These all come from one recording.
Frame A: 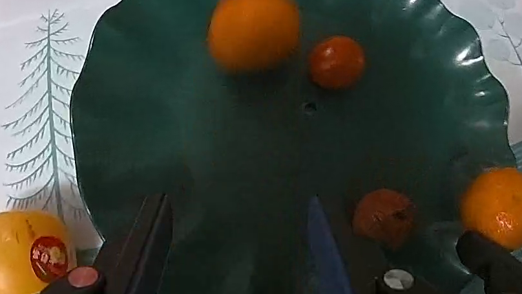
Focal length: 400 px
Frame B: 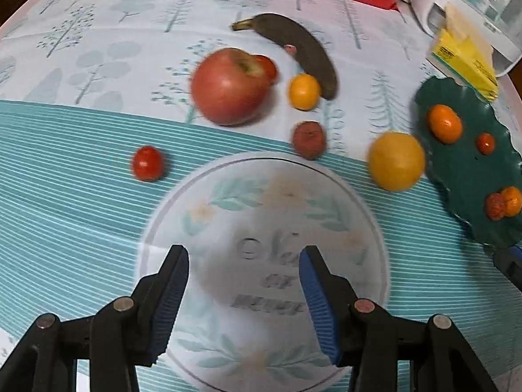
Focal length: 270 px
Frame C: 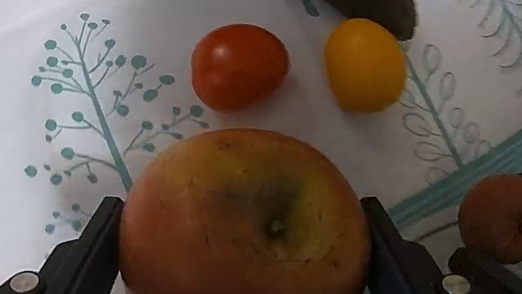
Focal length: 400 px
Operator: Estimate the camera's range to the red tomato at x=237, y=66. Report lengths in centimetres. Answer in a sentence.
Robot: From where the picture was taken, the red tomato at x=237, y=66 is about 13.5 centimetres away.
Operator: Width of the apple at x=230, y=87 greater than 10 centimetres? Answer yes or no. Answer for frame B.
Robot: No
